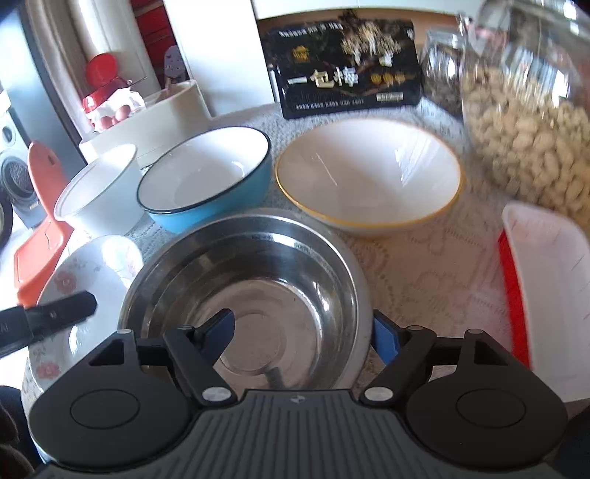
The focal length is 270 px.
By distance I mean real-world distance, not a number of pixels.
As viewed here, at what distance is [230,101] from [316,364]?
1687mm

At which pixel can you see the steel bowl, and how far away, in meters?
[251, 291], 0.190 meters

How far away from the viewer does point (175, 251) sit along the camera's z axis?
0.168 meters

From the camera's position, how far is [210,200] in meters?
0.200

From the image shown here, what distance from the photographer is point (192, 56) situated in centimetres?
120.5

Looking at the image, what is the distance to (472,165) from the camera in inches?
11.09

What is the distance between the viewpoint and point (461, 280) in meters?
0.199

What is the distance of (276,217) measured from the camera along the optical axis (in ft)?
0.552

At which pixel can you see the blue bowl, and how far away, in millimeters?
[207, 184], 291 millimeters

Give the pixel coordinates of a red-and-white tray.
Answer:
[549, 280]

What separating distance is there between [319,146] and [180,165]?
0.158 meters

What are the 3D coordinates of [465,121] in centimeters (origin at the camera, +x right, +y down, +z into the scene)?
(20.8, -15.7, 26.7)

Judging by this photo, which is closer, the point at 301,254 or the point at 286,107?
the point at 301,254

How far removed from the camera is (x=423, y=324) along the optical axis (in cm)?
18.5

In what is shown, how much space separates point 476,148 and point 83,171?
55.1 centimetres

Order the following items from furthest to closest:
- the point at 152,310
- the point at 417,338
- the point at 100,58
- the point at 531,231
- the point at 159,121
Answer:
the point at 100,58 > the point at 159,121 > the point at 531,231 > the point at 152,310 > the point at 417,338

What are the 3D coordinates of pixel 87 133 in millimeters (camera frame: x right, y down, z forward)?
(-409, -222, 384)

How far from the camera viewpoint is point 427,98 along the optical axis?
38.8 centimetres

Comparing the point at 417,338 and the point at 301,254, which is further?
the point at 301,254

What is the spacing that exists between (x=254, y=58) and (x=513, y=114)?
1534 millimetres
